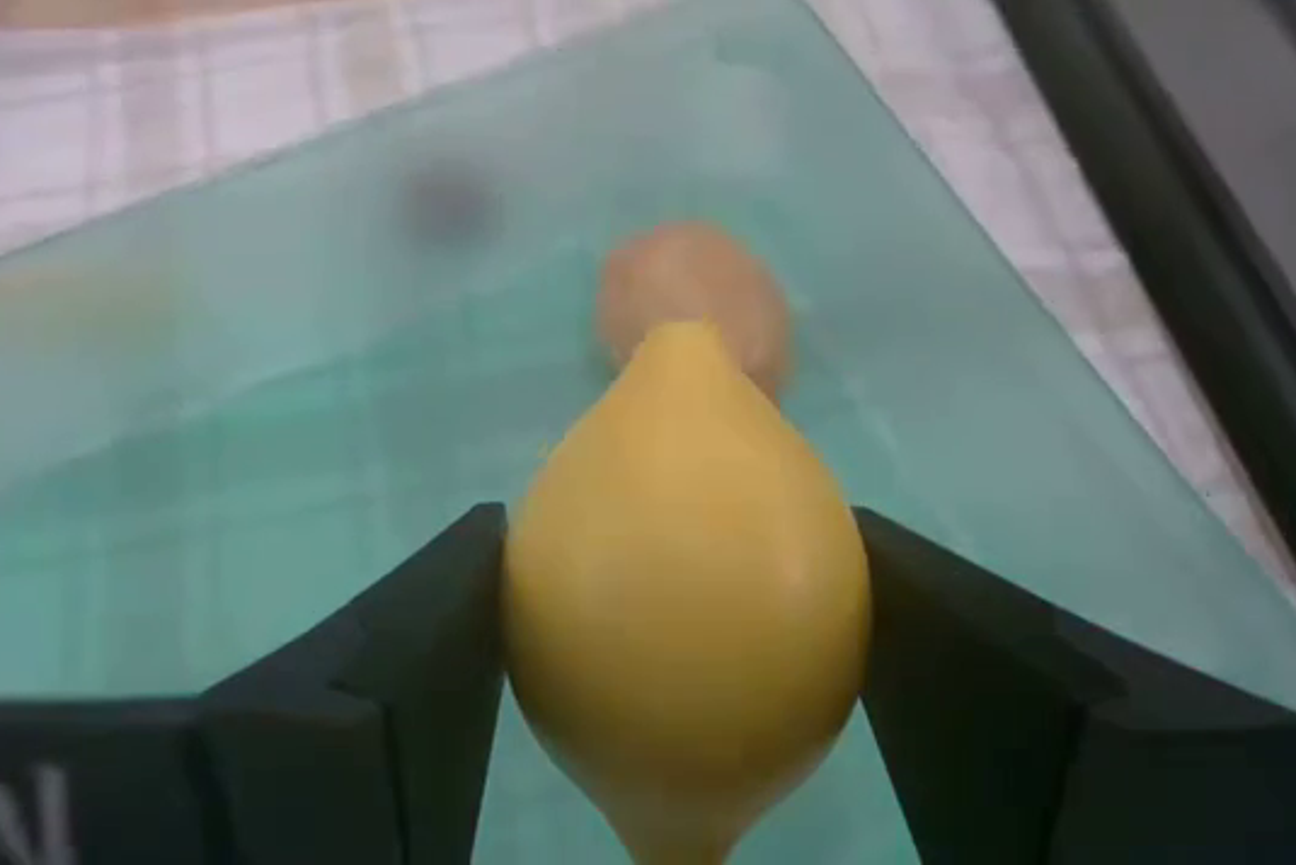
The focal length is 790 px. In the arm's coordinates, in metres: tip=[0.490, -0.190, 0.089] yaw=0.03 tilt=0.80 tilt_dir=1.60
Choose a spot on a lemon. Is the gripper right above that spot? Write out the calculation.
Lemon: pixel (684, 563)
Going straight down, the gripper lands at: (659, 553)
Gap right in the picture ≈ 0.000 m
Gap up in the picture ≈ -0.008 m
Picture right, in the arm's axes = (cos(yaw), sin(yaw)) = (cos(0.03), sin(0.03)) = (1.000, 0.030)
Picture up, in the arm's axes = (-sin(yaw), cos(yaw)) = (-0.030, 1.000)
Move = gap right × picture right + gap up × picture up = 0.000 × (1.000, 0.030) + (-0.008) × (-0.030, 1.000) = (0.000, -0.008) m
New position = tip + move = (0.490, -0.190) + (0.000, -0.008) = (0.490, -0.198) m
Distance to move = √(0.000² + (-0.008)²) = 0.008 m
Lined up (within 0.02 m)? 0.008 < 0.02, so yes
